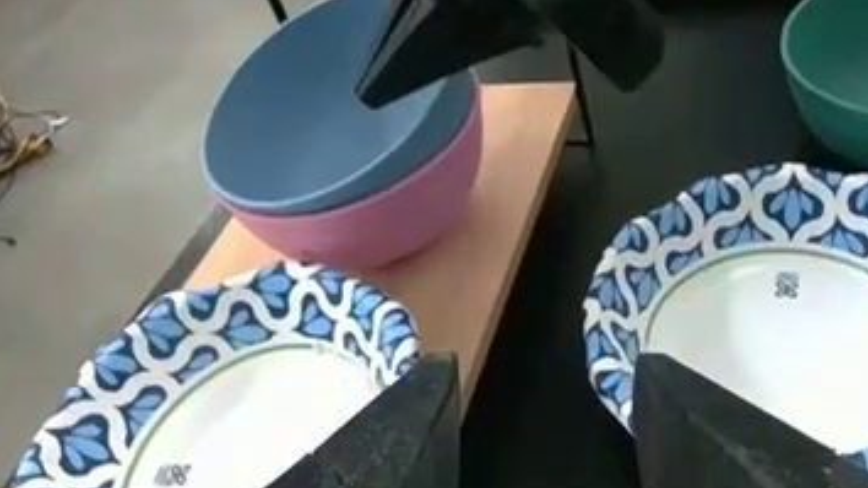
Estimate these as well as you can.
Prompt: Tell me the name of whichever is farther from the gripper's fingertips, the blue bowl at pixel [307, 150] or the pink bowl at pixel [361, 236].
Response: The blue bowl.

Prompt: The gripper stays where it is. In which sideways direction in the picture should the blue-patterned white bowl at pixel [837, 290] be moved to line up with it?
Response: Left.

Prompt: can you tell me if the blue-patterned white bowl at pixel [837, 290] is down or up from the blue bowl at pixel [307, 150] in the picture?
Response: Down.

